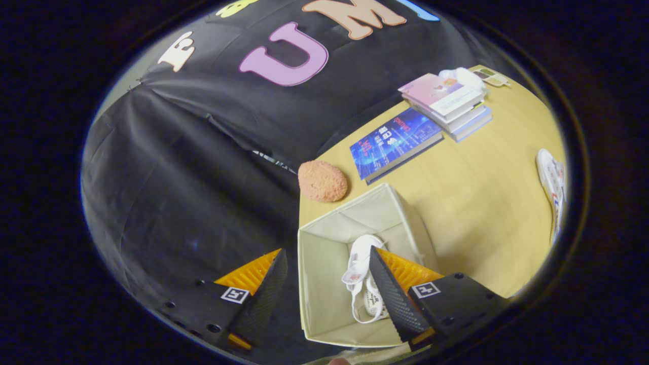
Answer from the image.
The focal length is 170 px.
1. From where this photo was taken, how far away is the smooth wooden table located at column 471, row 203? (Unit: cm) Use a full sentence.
The estimated depth of the smooth wooden table located at column 471, row 203 from the camera is 24.2 centimeters.
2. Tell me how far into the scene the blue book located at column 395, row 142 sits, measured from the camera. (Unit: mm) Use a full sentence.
The blue book located at column 395, row 142 is at a depth of 412 millimeters.
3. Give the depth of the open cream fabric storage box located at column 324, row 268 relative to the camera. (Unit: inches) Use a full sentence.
The z-distance from the camera to the open cream fabric storage box located at column 324, row 268 is 11.1 inches.
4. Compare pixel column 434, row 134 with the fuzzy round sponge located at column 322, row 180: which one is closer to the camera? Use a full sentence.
In the comparison between pixel column 434, row 134 and the fuzzy round sponge located at column 322, row 180, the closer to the camera is pixel column 434, row 134.
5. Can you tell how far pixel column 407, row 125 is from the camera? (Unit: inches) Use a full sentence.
Pixel column 407, row 125 has a depth from the camera of 16.1 inches.
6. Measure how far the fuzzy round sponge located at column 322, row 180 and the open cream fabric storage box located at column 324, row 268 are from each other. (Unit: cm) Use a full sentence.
The direct distance between the fuzzy round sponge located at column 322, row 180 and the open cream fabric storage box located at column 324, row 268 works out to 28.5 centimeters.
